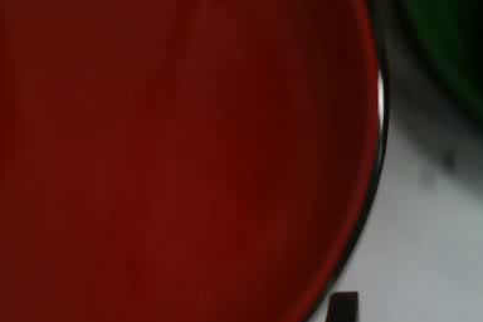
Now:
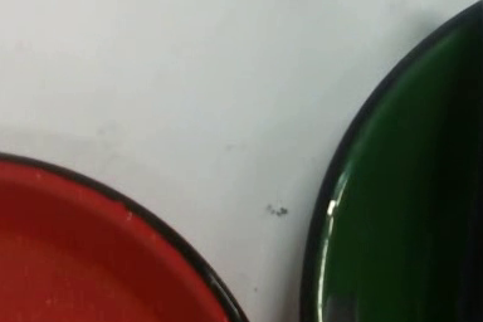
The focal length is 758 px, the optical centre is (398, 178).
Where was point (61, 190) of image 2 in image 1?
out of view
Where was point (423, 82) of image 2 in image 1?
out of view
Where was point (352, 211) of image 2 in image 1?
out of view
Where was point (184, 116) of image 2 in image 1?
out of view
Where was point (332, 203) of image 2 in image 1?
out of view
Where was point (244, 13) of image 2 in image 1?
out of view
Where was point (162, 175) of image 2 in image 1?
out of view
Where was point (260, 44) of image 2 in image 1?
out of view
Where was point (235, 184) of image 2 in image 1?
out of view
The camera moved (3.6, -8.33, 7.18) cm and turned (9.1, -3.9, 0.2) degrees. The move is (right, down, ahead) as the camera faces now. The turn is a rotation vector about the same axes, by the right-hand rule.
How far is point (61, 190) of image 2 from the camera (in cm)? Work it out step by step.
In image 1: out of view, so can't triangulate
Depth by eye ≈ 23.5 cm
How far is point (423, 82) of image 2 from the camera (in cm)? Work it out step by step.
In image 1: out of view, so can't triangulate
Depth by eye ≈ 23.3 cm
